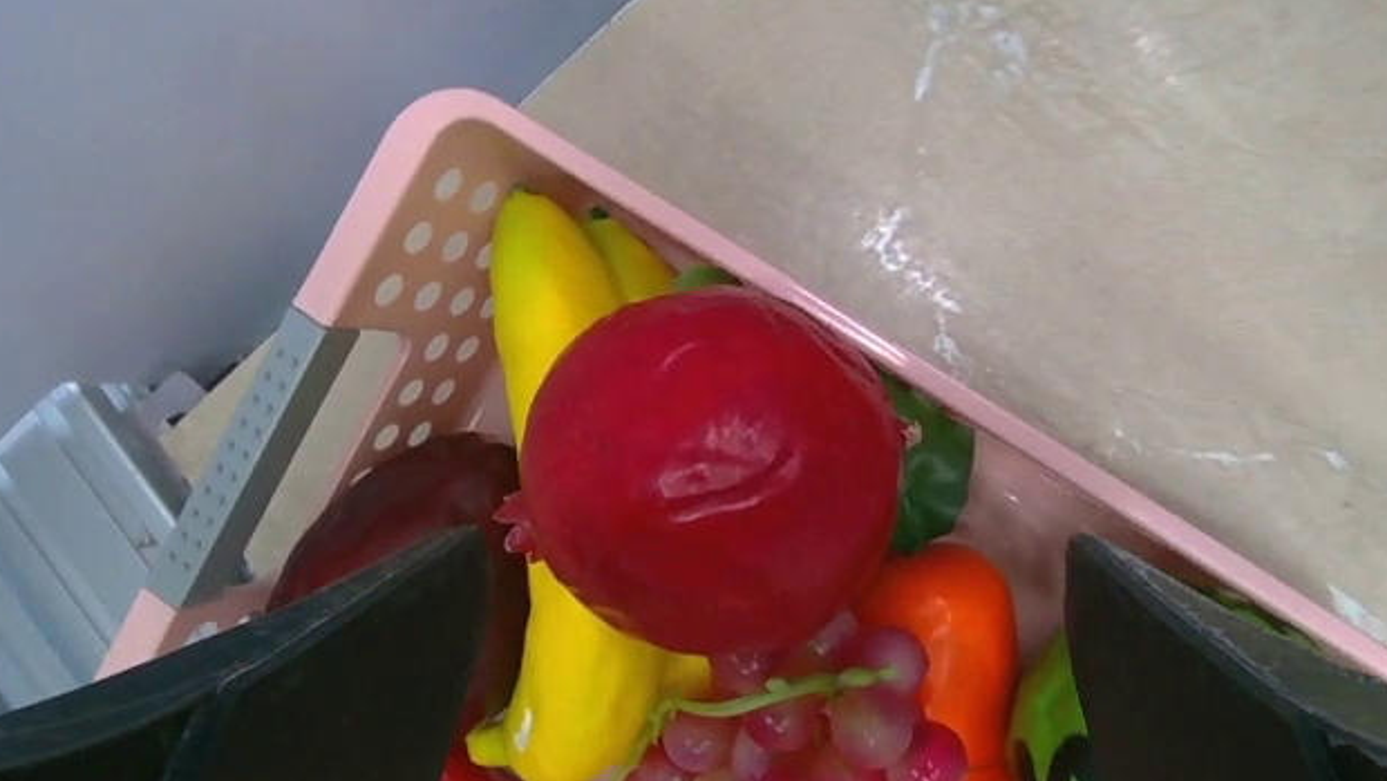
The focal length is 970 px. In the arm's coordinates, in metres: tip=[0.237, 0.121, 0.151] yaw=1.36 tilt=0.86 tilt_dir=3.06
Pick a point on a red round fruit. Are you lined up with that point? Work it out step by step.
Red round fruit: pixel (712, 435)
Where the gripper would land if lowered vertically: (794, 535)
Gap right in the image ≈ -0.013 m
Gap up in the image ≈ 0.018 m
Image right, in the arm's axes = (cos(yaw), sin(yaw)) = (cos(1.36), sin(1.36)) = (0.209, 0.978)
Image up, in the arm's axes = (-sin(yaw), cos(yaw)) = (-0.978, 0.209)
Move = gap right · image right + gap up · image up = -0.013 · (0.209, 0.978) + 0.018 · (-0.978, 0.209) = (-0.020, -0.009) m
Goal = tip + move = (0.237, 0.121) + (-0.020, -0.009) = (0.217, 0.112) m
Distance to move = √((-0.020)² + (-0.009)²) = 0.022 m
Lined up (within 0.02 m)? 0.022 ≥ 0.02, so no
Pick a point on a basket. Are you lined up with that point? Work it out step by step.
Basket: pixel (394, 278)
Where the gripper would land if lowered vertically: (794, 535)
Gap right in the image ≈ -0.111 m
Gap up in the image ≈ 0.053 m
Image right, in the arm's axes = (cos(yaw), sin(yaw)) = (cos(1.36), sin(1.36)) = (0.209, 0.978)
Image up, in the arm's axes = (-sin(yaw), cos(yaw)) = (-0.978, 0.209)
Move = gap right · image right + gap up · image up = -0.111 · (0.209, 0.978) + 0.053 · (-0.978, 0.209) = (-0.075, -0.097) m
Goal = tip + move = (0.237, 0.121) + (-0.075, -0.097) = (0.162, 0.024) m
Distance to move = √((-0.075)² + (-0.097)²) = 0.123 m
Lined up (within 0.02 m)? 0.123 ≥ 0.02, so no
